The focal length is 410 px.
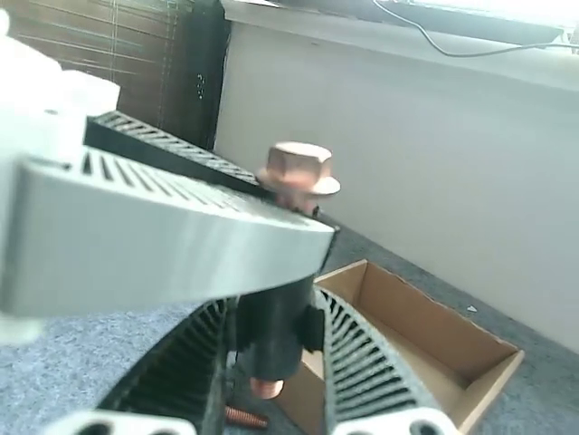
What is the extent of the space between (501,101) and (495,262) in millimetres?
174

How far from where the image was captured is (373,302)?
1.296ft

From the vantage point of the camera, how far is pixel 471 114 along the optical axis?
450 millimetres

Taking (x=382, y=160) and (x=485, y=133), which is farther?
(x=382, y=160)

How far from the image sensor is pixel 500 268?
0.456 m

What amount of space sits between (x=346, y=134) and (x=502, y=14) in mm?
233

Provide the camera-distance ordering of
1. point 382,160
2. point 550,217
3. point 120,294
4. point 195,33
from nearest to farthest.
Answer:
point 120,294, point 550,217, point 382,160, point 195,33

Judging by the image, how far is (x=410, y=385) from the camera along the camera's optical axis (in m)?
0.083

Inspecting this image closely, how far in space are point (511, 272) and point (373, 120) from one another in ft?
0.814

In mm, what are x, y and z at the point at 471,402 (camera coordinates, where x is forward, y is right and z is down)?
(267, 112, 121)

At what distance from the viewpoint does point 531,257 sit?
0.433m

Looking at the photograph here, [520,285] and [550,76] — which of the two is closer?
[550,76]

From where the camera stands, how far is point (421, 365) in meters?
0.347

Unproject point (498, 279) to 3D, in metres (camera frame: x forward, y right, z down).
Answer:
(0.460, 0.223, 0.069)

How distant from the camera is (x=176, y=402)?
0.259ft

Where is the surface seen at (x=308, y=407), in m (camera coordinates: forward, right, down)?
(0.258, 0.005, 0.119)

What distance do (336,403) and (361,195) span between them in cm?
50.1

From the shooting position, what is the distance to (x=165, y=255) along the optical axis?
6.5cm

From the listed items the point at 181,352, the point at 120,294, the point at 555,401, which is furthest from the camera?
the point at 555,401

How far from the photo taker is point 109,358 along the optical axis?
28.8 centimetres

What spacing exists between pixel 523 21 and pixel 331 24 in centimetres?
23.6

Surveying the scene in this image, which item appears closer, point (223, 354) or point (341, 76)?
point (223, 354)

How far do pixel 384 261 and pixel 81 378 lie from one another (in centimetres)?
35.6
